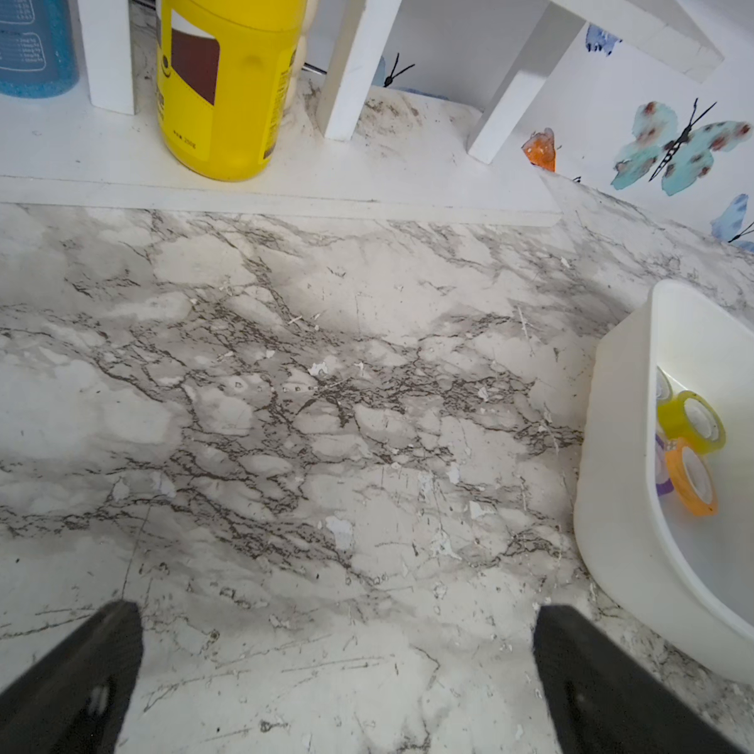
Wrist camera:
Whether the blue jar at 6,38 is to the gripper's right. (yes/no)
No.
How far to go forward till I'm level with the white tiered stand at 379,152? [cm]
Still 32.6 centimeters.
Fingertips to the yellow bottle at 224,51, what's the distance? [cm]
The fingertips are 23.5 centimeters from the yellow bottle at 224,51.
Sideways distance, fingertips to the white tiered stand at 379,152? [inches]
Something like 1.4 inches right.
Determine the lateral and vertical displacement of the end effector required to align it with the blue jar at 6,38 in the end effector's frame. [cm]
To line the gripper up with the blue jar at 6,38 in its own frame, it should move 17.0 centimeters left and 13.9 centimeters up.
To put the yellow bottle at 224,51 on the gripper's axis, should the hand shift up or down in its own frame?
In the gripper's own frame, pointing straight at the yellow bottle at 224,51 requires the gripper to move up.
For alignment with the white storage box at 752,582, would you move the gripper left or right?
Should be right.
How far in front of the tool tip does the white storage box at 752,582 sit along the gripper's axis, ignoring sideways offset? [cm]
About 13.0 centimeters along the axis.
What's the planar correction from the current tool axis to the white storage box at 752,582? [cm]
Aligning the claw with the white storage box at 752,582 in gripper coordinates takes 27.3 centimeters right and 14.6 centimeters down.
